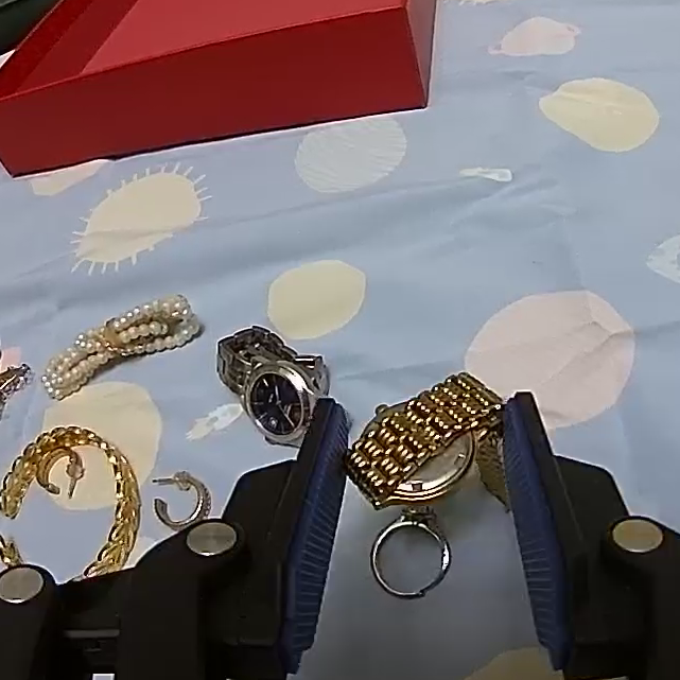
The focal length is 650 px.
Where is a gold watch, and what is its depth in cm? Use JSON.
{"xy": [417, 448], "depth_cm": 12.1}
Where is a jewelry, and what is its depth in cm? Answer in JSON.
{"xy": [163, 324], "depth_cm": 21.4}
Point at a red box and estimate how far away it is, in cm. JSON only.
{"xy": [281, 7], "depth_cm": 37.5}
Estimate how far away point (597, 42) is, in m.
0.282
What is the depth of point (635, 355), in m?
0.176
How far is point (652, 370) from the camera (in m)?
0.172
